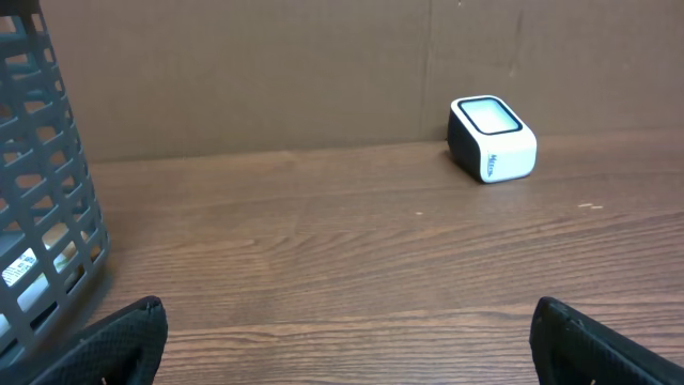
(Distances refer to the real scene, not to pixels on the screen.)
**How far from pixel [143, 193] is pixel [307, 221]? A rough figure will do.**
That's roughly 27 cm.

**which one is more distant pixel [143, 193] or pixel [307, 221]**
Pixel [143, 193], I'd say.

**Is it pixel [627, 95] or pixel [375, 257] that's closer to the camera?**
Pixel [375, 257] sits closer.

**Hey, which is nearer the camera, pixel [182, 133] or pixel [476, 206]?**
Closer: pixel [476, 206]

